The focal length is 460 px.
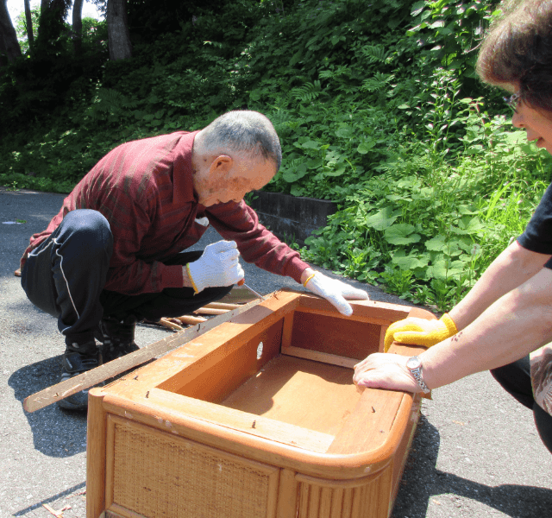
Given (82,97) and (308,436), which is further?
(82,97)

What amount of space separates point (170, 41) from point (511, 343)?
1103cm

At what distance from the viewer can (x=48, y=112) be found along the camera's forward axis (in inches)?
422

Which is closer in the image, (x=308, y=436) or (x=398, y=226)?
(x=308, y=436)

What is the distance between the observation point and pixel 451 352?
977 millimetres

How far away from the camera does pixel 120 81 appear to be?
991cm

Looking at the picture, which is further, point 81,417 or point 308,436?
point 81,417

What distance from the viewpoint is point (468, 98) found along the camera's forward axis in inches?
163

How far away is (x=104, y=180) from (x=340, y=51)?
5360 millimetres

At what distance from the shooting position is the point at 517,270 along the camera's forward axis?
1.24 m

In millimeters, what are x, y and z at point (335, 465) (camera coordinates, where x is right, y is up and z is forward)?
(93, -320, 717)

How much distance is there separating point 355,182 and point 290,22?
4.41 m

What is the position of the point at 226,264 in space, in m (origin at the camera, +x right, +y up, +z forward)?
(-0.18, -0.02, 1.70)

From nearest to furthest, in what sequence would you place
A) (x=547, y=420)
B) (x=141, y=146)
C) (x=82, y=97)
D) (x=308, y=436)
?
1. (x=308, y=436)
2. (x=547, y=420)
3. (x=141, y=146)
4. (x=82, y=97)

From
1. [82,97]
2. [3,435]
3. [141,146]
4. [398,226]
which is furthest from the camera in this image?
[82,97]

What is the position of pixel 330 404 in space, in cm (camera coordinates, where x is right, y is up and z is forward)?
(18, -48, 154)

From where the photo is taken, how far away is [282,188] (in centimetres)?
452

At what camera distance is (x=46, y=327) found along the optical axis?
222 centimetres

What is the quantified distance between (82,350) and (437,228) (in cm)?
247

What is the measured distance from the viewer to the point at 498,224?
3.06 meters

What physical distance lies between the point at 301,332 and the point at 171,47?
32.8ft

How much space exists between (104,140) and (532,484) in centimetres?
873

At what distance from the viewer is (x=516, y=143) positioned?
356 centimetres
